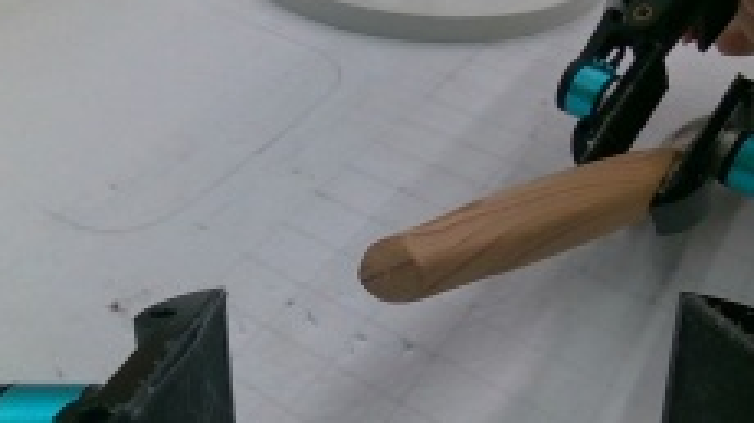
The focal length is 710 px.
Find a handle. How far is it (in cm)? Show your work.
Location: (552, 214)
Edge pixels: (510, 188), (537, 262)
Size in the image = √((537 − 510)² + (262 − 188)²) = 79 px
Actual size ≈ 1.7 cm
Depth = focal length × actual size ÷ size in the image = 710 × 1.7 ÷ 79 = 15.3 cm
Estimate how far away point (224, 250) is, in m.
0.235
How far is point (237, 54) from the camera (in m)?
0.318
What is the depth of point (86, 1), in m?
0.345
